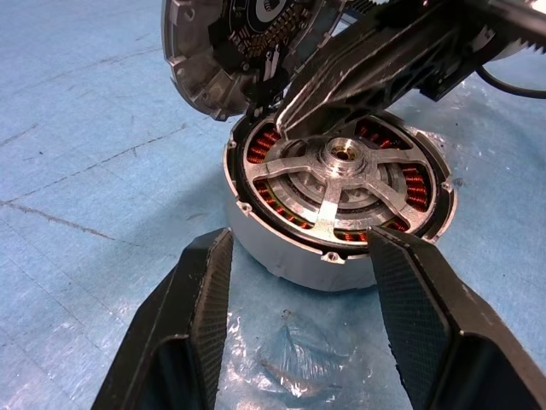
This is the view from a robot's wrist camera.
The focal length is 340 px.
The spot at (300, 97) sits 109 mm from the camera.
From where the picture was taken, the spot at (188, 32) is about 100 mm away.
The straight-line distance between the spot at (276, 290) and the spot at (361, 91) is 80 mm.
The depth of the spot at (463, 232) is 165 mm.
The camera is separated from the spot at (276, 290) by 134 mm.
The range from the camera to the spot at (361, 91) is 108 mm.
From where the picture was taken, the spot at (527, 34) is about 97 mm away.
